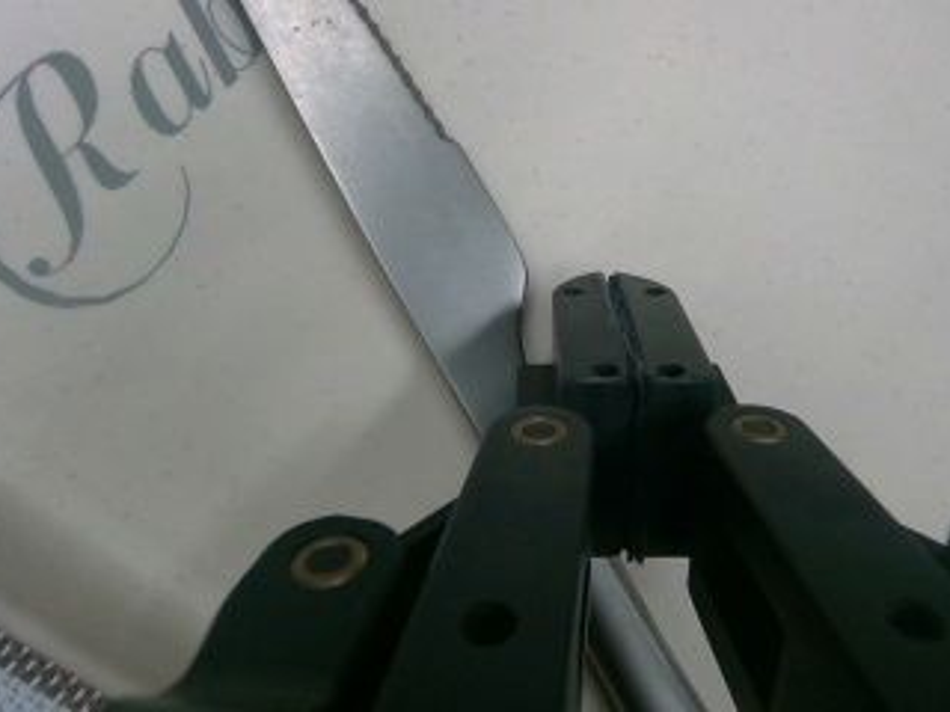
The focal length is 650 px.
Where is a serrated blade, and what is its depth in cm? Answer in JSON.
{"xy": [414, 188], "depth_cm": 10.6}
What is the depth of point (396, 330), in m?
0.10
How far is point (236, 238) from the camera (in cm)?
10.0
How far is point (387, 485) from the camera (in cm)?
10.2
